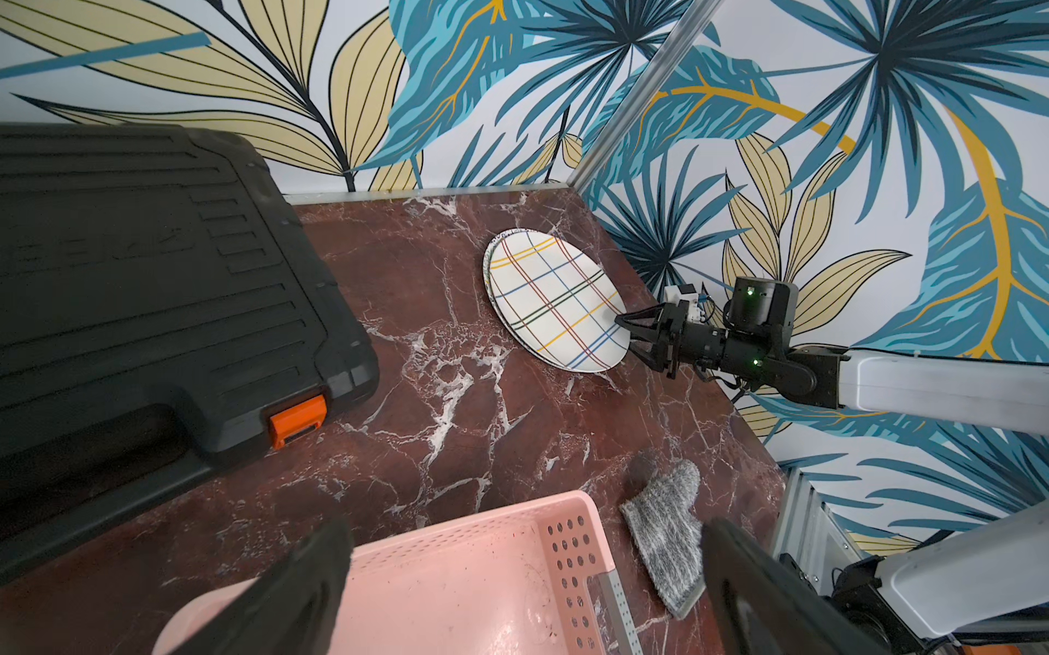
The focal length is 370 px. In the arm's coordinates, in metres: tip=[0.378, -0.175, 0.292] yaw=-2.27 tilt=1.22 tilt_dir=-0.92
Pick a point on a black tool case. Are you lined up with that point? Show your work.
Black tool case: at (176, 319)
Going straight down, the gripper lands at: (338, 609)
Error right in the image ≈ -0.160 m
Error up in the image ≈ 0.139 m
Image right, in the arm's axes = (cos(yaw), sin(yaw)) = (cos(-2.27), sin(-2.27)) = (-0.644, -0.765)
Image up, in the arm's axes = (-sin(yaw), cos(yaw)) = (0.765, -0.644)
Move = error right × image right + error up × image up = -0.160 × (-0.644, -0.765) + 0.139 × (0.765, -0.644) = (0.209, 0.033) m
Goal = tip + move = (0.378, -0.175) + (0.209, 0.033) = (0.587, -0.142) m
Length of the move = √(0.209² + 0.033²) = 0.212 m
Lined up (within 0.02 m)? 0.212 ≥ 0.02, so no
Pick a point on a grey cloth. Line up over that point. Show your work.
Grey cloth: at (664, 528)
Going straight down, the gripper lands at: (338, 609)
Error right in the image ≈ 0.334 m
Error up in the image ≈ 0.081 m
Image right, in the arm's axes = (cos(yaw), sin(yaw)) = (cos(-2.27), sin(-2.27)) = (-0.644, -0.765)
Image up, in the arm's axes = (-sin(yaw), cos(yaw)) = (0.765, -0.644)
Move = error right × image right + error up × image up = 0.334 × (-0.644, -0.765) + 0.081 × (0.765, -0.644) = (-0.153, -0.308) m
Goal = tip + move = (0.378, -0.175) + (-0.153, -0.308) = (0.225, -0.483) m
Length of the move = √((-0.153)² + (-0.308)²) = 0.344 m
Lined up before moving (within 0.02 m)? 0.344 ≥ 0.02, so no
